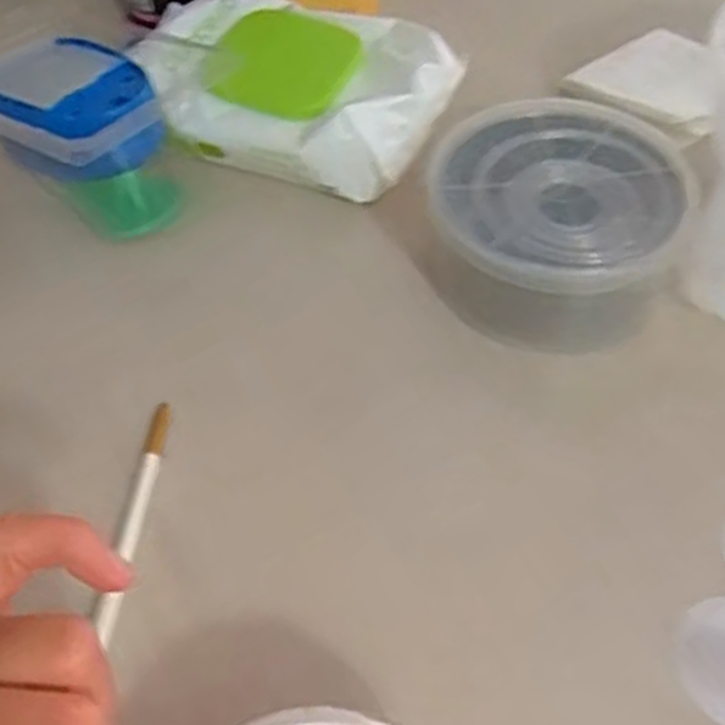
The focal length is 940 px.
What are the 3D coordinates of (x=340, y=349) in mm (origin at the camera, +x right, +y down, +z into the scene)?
(-11, -7, 446)

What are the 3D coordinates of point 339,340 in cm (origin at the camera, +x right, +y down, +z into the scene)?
(-1.1, -1.1, 44.9)

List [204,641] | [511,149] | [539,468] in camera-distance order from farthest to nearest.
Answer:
1. [511,149]
2. [539,468]
3. [204,641]

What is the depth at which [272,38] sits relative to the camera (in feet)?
1.72

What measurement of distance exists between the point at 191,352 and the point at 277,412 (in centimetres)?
5.4

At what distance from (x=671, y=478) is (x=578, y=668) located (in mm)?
94

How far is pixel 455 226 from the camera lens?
42.3 cm

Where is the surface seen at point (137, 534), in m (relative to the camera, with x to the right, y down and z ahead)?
(-0.092, 0.070, 0.387)

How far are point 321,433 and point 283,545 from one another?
2.22 inches

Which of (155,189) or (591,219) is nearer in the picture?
(591,219)

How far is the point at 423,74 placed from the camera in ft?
1.64

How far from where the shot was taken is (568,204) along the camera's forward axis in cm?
42.7

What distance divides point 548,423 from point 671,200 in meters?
0.12

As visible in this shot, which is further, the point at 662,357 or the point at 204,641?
the point at 662,357

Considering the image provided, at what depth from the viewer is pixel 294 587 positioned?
0.37 metres

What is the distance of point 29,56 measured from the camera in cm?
49.2

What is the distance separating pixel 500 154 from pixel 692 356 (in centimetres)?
12.9

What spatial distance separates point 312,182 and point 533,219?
12.5 cm

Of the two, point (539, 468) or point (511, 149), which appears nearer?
point (539, 468)

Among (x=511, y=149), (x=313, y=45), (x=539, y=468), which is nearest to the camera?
(x=539, y=468)

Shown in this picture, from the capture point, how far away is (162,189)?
51.8cm

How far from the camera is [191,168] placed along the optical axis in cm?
51.9

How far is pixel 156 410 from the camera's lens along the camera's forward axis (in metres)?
0.42
